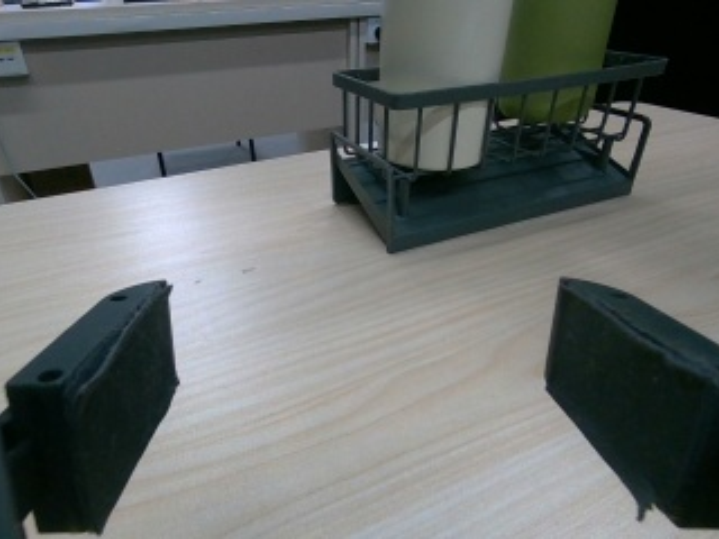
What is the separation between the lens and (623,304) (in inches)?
3.56

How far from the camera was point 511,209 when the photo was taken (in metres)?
0.370

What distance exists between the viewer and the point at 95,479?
2.64 inches

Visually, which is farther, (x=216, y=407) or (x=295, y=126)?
(x=295, y=126)

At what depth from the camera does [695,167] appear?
50.6cm

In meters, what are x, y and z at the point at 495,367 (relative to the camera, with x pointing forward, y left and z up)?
(0.246, -0.066, -0.048)

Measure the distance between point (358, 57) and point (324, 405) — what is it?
1.613m

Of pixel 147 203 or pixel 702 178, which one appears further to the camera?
pixel 702 178

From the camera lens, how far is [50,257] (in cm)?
33.8

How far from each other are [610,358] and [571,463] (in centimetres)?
13.3

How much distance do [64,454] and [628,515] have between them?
0.622ft

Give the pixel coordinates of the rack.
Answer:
[488,169]

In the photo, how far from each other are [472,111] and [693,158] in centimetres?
34.6

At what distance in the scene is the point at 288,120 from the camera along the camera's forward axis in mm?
1645

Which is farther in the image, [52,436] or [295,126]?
[295,126]

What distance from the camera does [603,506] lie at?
183mm

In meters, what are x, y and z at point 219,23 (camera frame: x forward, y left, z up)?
(1.366, 0.404, 0.706)

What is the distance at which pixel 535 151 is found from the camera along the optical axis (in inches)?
16.09
